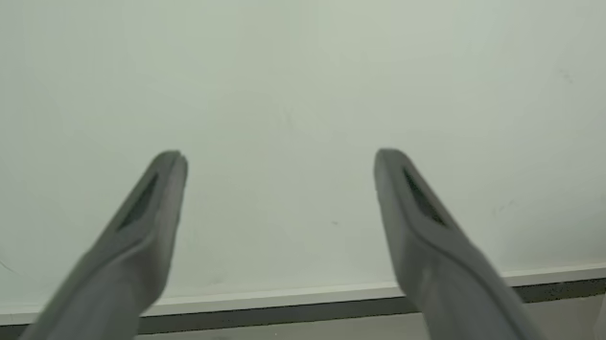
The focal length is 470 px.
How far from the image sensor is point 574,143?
78.2 cm

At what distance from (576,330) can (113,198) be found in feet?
2.629

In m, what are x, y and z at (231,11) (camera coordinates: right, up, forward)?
(-0.095, 0.214, 0.607)

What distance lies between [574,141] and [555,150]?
34 mm

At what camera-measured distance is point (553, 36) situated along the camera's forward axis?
0.696 meters

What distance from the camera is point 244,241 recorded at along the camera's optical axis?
0.765m

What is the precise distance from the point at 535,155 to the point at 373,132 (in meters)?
0.278

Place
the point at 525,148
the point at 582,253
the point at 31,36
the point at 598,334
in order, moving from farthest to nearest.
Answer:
the point at 582,253 > the point at 525,148 > the point at 598,334 > the point at 31,36

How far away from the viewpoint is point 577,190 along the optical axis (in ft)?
2.702

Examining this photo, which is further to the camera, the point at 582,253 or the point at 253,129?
the point at 582,253

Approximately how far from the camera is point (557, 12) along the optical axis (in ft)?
2.236

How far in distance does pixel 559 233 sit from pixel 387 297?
32.3cm

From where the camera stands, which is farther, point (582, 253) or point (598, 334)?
point (582, 253)

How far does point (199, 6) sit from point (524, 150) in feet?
1.816

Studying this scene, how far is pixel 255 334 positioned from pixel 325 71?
0.467 m

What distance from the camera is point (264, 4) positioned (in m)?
0.610

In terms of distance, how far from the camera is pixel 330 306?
84.1 cm

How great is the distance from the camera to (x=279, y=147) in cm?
70.3

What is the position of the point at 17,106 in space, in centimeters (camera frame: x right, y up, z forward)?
(-39.6, 8.7, 61.5)

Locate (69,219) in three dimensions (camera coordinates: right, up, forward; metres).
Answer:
(-0.357, -0.077, 0.699)

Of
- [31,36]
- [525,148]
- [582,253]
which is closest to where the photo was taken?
[31,36]

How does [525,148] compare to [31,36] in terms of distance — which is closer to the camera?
[31,36]

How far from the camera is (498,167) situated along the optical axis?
778 mm
